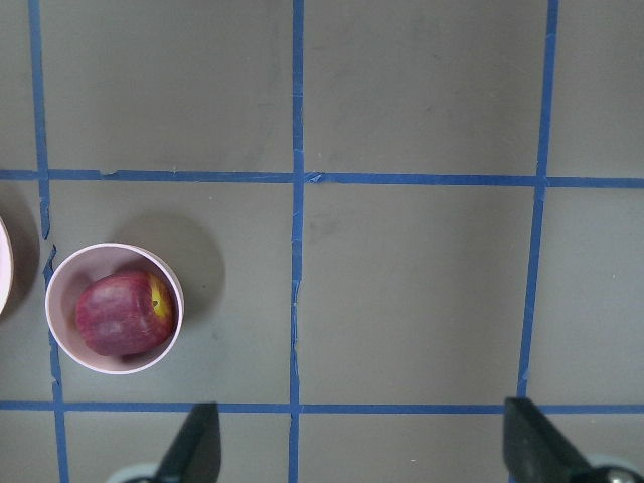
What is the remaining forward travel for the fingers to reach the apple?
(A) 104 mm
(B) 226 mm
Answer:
B
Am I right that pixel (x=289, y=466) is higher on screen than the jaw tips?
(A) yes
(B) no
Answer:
B
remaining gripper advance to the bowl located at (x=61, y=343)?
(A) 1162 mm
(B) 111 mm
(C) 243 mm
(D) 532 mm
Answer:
C
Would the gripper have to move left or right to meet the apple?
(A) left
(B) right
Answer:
A
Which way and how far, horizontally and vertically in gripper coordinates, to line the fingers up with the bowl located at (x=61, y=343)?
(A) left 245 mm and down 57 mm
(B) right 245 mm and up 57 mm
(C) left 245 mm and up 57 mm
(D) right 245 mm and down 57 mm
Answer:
A
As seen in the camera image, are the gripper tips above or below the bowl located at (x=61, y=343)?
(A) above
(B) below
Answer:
B
